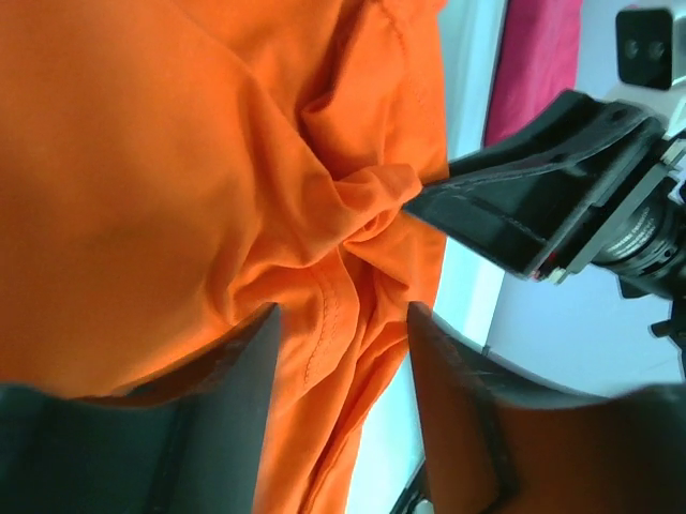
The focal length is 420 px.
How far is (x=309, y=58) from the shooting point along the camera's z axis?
13.9cm

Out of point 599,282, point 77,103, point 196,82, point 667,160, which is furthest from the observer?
point 599,282

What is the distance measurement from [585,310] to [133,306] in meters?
0.778

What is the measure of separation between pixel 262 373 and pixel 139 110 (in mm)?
72

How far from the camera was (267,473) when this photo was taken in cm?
22.7

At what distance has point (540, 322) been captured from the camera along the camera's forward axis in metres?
0.783

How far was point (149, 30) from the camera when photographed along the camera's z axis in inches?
3.71

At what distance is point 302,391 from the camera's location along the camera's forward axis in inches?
7.35

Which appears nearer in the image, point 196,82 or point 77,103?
point 77,103

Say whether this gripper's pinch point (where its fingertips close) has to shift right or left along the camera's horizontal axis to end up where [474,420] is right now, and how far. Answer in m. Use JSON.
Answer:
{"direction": "right", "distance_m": 0.023}

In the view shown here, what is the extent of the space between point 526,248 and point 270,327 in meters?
0.166

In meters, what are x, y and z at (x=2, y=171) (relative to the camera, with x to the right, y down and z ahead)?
(-0.067, -0.017, 0.081)

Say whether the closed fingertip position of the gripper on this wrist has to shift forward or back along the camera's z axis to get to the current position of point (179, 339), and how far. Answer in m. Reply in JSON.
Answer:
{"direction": "back", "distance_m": 0.022}

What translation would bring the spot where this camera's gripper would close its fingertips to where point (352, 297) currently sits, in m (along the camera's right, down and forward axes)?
(0.004, -0.001, 0.038)

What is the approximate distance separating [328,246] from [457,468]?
0.090m

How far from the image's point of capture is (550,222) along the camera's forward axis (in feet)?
0.749

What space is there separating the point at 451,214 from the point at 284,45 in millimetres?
130

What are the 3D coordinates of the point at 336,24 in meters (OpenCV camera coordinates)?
(-0.004, -0.081, 0.143)

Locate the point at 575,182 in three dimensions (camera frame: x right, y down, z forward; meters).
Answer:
(0.121, -0.041, 0.220)

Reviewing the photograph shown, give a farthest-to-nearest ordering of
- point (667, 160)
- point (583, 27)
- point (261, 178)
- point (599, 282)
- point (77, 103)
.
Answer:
point (599, 282)
point (583, 27)
point (667, 160)
point (261, 178)
point (77, 103)

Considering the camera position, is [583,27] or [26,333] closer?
[26,333]

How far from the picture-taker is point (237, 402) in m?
0.087

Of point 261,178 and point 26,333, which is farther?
point 261,178

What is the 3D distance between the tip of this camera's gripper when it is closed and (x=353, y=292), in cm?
3.9

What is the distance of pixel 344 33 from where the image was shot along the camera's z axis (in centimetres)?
14.5

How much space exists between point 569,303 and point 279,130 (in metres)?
0.741

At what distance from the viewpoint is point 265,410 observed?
4.53 inches
